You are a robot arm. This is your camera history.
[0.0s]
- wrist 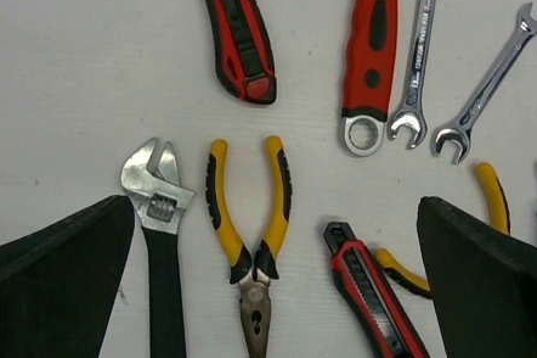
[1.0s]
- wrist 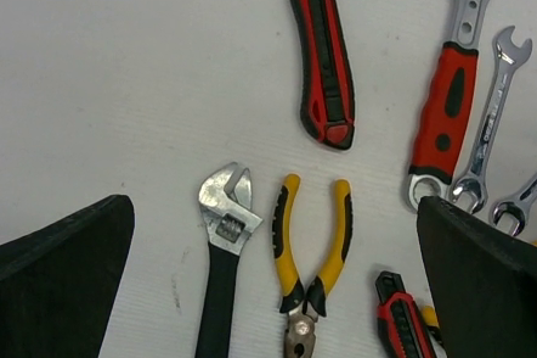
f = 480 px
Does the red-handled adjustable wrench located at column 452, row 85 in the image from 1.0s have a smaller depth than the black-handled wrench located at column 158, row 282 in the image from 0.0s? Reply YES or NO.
NO

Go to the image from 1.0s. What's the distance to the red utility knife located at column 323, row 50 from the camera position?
about 34.8 centimeters

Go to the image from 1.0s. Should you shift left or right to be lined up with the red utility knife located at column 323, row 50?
right

